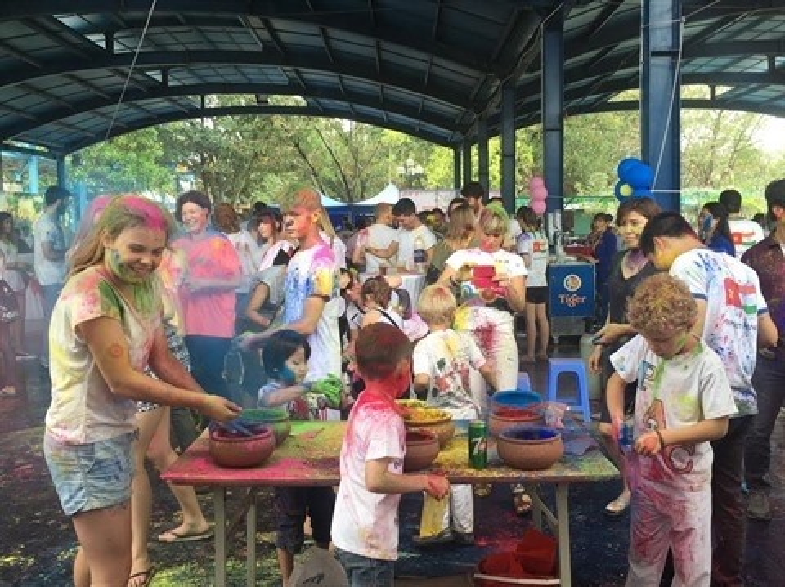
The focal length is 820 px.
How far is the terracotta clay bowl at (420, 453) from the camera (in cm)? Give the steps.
Endpoints: (418, 429), (418, 471)
Actual span ≈ 15.0 cm
Apparent span = 471 − 429 = 42 px
Depth = focal length × actual span ÷ apparent span = 820 × 15.0 ÷ 42 = 292.9 cm
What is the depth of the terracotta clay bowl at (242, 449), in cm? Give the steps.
Endpoints: (208, 446), (275, 447)
Actual span ≈ 24.3 cm
Apparent span = √((275 − 208)² + (447 − 446)²) = 67 px
Depth = focal length × actual span ÷ apparent span = 820 × 24.3 ÷ 67 = 297.4 cm
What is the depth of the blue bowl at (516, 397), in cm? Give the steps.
Endpoints: (490, 397), (541, 399)
Actual span ≈ 22.4 cm
Apparent span = √((541 − 490)² + (399 − 397)²) = 51 px
Depth = focal length × actual span ÷ apparent span = 820 × 22.4 ÷ 51 = 360.2 cm
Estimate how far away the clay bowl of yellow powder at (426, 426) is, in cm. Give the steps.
Endpoints: (405, 416), (452, 438)
Actual span ≈ 20.4 cm
Apparent span = √((452 − 405)² + (438 − 416)²) = 52 px
Depth = focal length × actual span ÷ apparent span = 820 × 20.4 ÷ 52 = 321.7 cm
